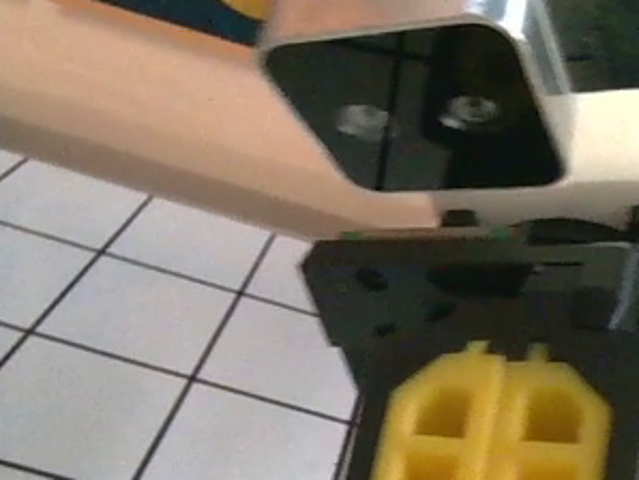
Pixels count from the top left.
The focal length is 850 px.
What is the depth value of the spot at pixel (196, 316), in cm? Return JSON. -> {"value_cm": 57.9}
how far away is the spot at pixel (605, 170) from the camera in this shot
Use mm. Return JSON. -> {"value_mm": 158}
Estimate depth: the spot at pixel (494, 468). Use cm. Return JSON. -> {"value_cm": 13.3}
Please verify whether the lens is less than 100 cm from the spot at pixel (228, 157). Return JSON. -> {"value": true}
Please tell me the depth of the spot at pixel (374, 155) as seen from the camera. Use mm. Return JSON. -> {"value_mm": 153}
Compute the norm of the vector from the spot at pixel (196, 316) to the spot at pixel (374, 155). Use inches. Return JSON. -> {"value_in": 17.3}
